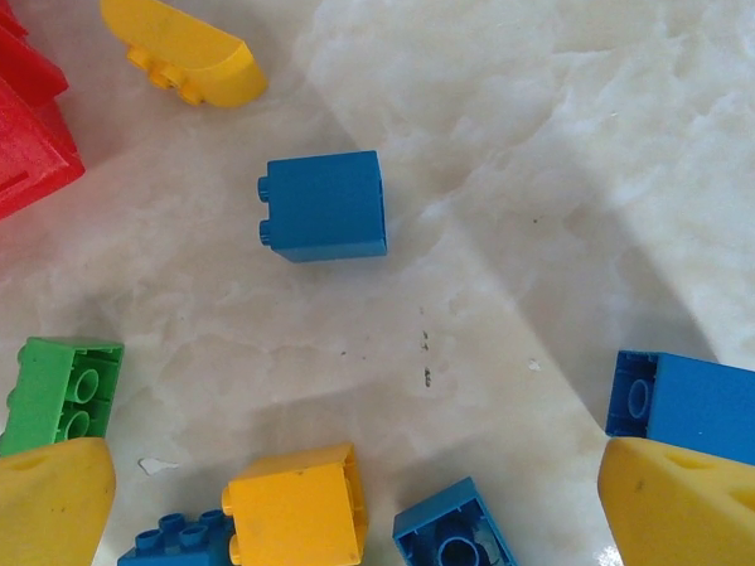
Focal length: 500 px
Query: gripper left or right of the blue cube @ (324, 206)?
Result: right
Query: quick one: does the green brick @ (62, 391) move right or left to get to the blue cube @ (324, 206)?
Result: right
Query: Relative to the green brick @ (62, 391), is the yellow brick @ (295, 511) on the left or the right in the image?
Result: right
Query: For the yellow brick @ (295, 511) to reach the blue cube @ (324, 206), which vertical direction in the image does it need to move?
Result: up
